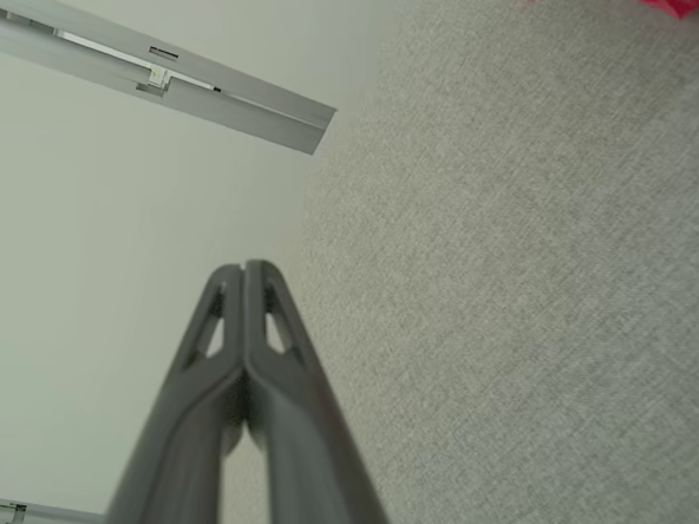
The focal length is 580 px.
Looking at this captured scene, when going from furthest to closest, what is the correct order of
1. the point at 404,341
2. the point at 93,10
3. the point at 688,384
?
the point at 93,10 > the point at 404,341 > the point at 688,384

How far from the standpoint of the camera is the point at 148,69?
67.2cm

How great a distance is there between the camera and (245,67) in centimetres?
69.6

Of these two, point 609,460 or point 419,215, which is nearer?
point 609,460

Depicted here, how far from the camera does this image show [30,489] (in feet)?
3.669

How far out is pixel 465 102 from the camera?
0.282 m

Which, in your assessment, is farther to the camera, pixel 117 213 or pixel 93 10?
pixel 117 213

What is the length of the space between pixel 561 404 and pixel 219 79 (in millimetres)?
609

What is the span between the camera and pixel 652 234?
7.43 inches

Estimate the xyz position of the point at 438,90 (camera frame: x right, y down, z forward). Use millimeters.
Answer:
(45, -87, 306)

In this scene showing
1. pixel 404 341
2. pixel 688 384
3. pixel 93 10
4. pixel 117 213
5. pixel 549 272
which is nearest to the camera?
pixel 688 384

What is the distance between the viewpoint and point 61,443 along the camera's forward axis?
41.25 inches

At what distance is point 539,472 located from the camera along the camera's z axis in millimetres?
202

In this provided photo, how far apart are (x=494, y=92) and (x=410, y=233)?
73mm

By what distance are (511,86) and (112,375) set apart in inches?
35.20

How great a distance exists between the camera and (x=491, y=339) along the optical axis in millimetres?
231

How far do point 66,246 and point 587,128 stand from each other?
744 millimetres

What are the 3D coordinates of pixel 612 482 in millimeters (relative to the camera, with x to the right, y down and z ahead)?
(72, 61, 182)

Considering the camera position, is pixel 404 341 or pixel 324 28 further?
pixel 324 28

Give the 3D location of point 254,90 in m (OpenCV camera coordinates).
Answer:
(-0.116, -0.217, 0.717)

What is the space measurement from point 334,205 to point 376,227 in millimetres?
62

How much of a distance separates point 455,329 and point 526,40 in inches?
4.89

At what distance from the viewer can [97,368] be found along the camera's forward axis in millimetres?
947
